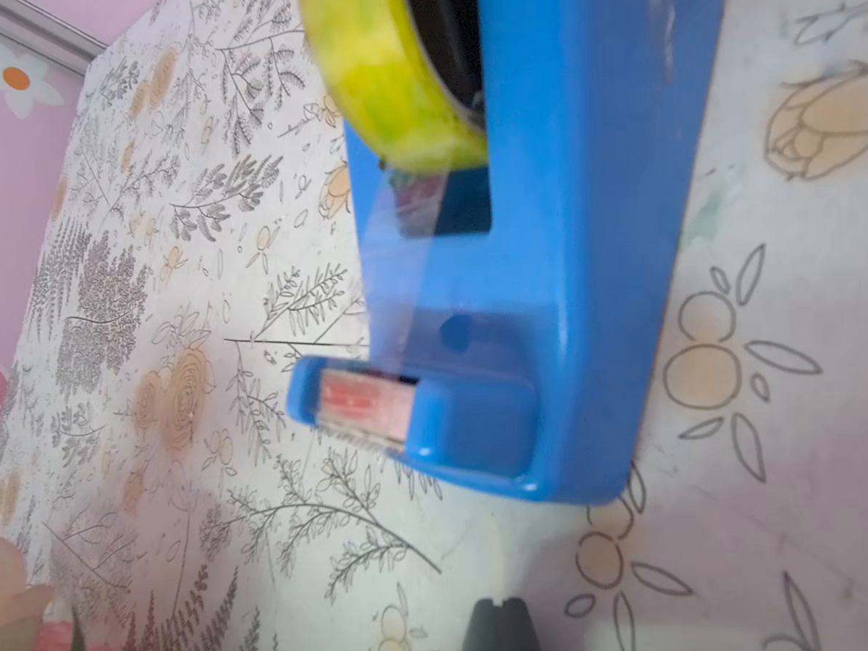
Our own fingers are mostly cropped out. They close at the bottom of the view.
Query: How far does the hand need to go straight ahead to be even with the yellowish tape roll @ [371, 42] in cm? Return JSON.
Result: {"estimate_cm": 1.2}
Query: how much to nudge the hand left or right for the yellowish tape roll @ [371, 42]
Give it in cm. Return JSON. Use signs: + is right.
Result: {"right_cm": -1.8}
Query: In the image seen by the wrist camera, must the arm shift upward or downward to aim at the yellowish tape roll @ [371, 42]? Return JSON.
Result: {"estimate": "up"}
